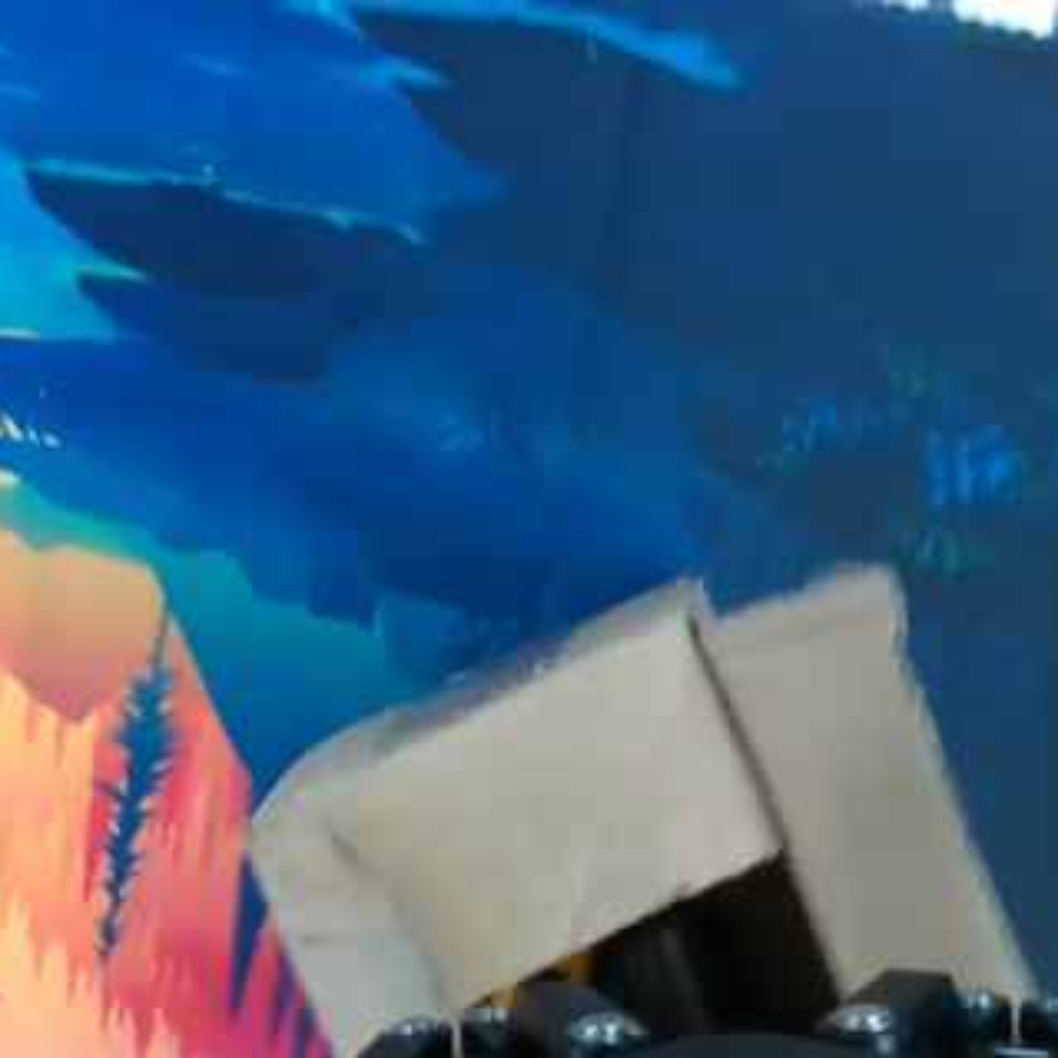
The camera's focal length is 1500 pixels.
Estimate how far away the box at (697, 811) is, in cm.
32.0
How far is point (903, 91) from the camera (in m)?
0.46
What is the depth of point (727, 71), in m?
0.46
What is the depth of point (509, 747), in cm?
32.2
